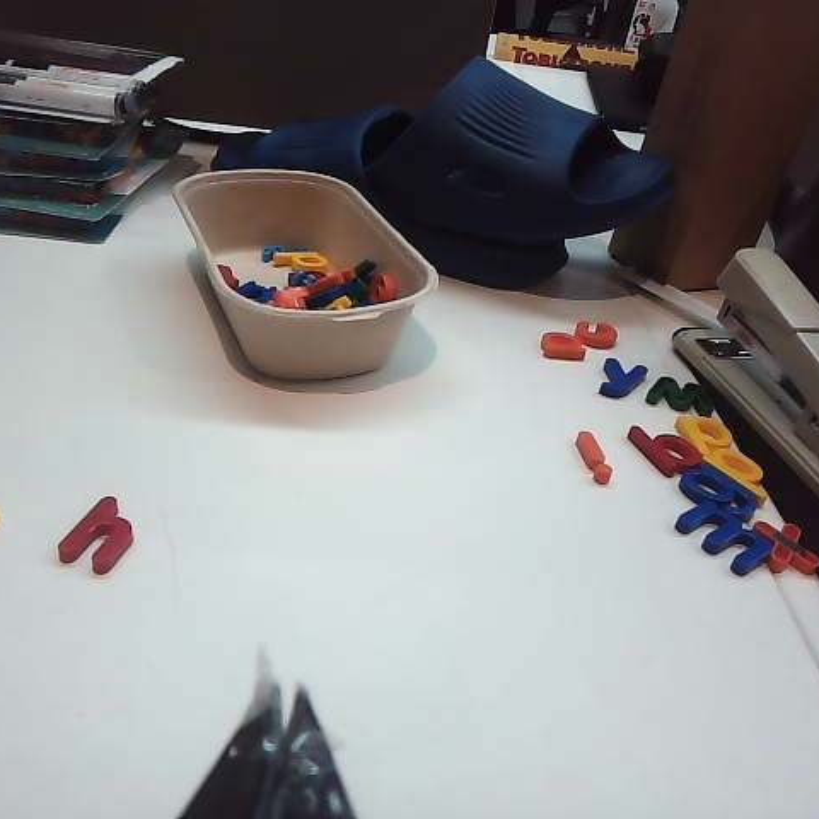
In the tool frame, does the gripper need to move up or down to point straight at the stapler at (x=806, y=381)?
down
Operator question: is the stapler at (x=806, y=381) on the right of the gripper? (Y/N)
Y
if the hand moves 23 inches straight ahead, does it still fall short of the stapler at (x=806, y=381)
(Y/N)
N
